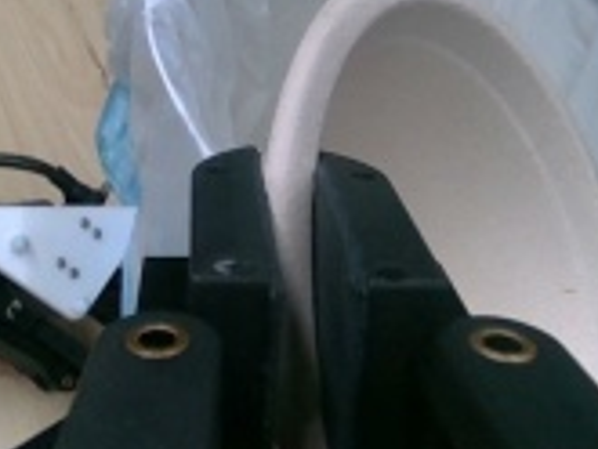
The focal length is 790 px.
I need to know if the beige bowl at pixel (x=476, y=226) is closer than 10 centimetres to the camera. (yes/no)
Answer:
No
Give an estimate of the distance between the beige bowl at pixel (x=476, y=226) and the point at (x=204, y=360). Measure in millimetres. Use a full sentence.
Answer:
As the crow flies, the beige bowl at pixel (x=476, y=226) to the point at (x=204, y=360) is 143 millimetres.
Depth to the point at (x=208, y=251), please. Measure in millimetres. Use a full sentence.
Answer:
The point at (x=208, y=251) sits 83 millimetres from the camera.
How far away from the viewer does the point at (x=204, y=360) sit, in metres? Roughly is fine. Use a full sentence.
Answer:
The point at (x=204, y=360) appears at a camera distance of 0.07 metres.
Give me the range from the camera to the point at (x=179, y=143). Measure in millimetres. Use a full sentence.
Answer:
The depth of the point at (x=179, y=143) is 244 millimetres.
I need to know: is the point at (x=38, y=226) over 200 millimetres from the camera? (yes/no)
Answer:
Yes
